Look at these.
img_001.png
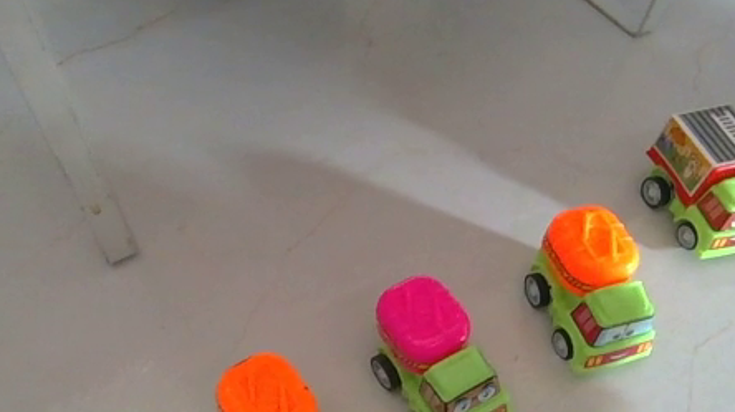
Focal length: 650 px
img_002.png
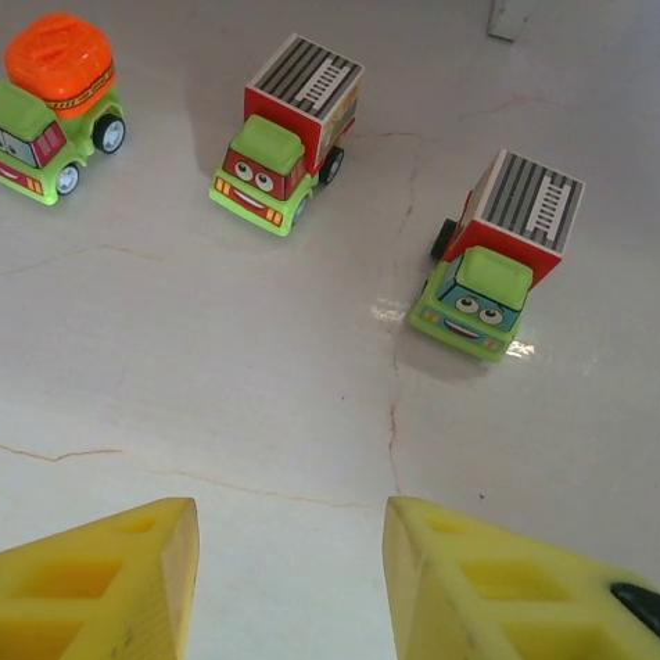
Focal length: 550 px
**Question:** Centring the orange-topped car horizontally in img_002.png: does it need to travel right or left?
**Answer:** right

